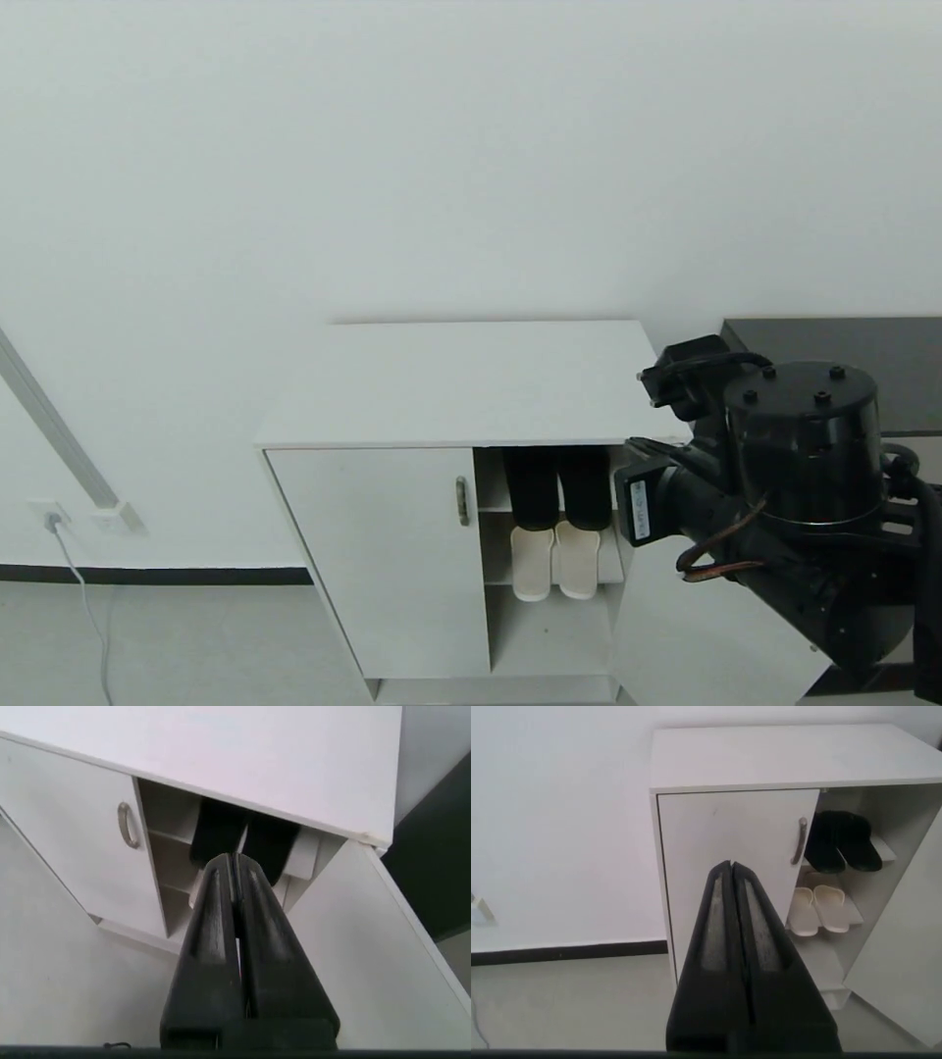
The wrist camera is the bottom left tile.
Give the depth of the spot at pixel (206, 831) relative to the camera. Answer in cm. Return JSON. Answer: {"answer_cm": 59.8}
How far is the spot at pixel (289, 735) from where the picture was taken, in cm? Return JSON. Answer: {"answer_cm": 45.6}
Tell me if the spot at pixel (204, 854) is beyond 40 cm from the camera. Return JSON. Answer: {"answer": true}
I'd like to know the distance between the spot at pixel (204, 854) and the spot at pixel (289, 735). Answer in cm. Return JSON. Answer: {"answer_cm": 24.3}
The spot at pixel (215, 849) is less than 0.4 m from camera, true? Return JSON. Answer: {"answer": false}
